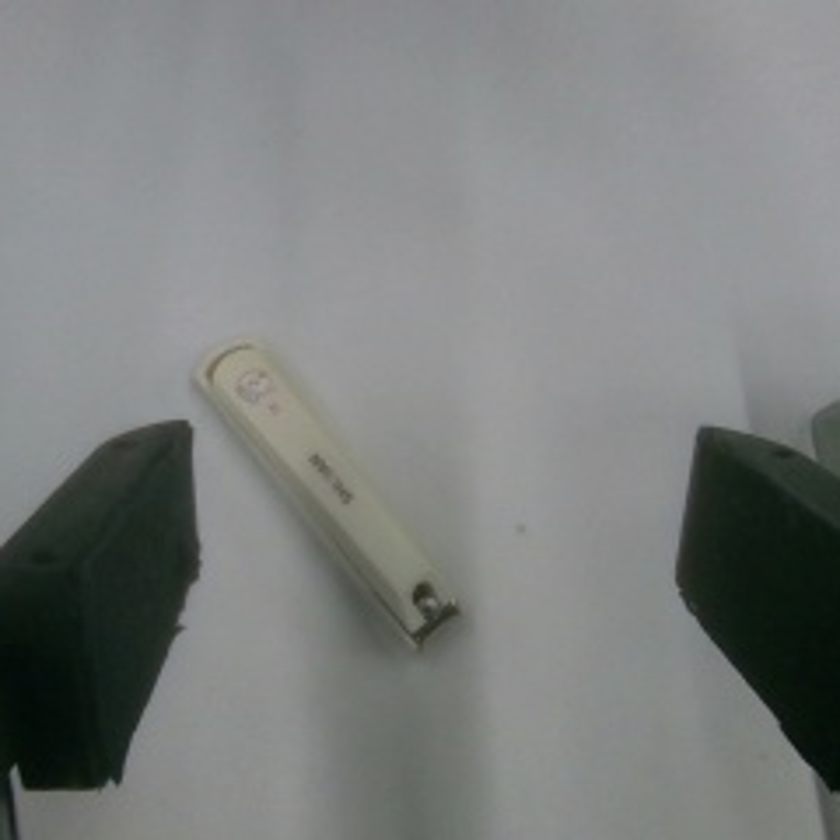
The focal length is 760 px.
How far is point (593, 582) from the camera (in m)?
0.155
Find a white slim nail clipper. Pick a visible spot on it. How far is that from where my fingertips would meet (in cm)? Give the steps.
Where the fingertips would meet: pixel (429, 464), depth ≈ 11.2 cm
White slim nail clipper: pixel (239, 376), depth ≈ 15.6 cm
Forward = object depth - fingertip depth = 15.6 - 11.2 = 4.4 cm
Right of the fingertips ≈ -3.5 cm
Down from the fingertips ≈ -1.5 cm
Straight-line distance = √(forward² + right² + down²) = √(4.4² + (-3.5)² + (-1.5)²) = 5.8 cm
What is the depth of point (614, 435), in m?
0.165
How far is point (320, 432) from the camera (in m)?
0.151
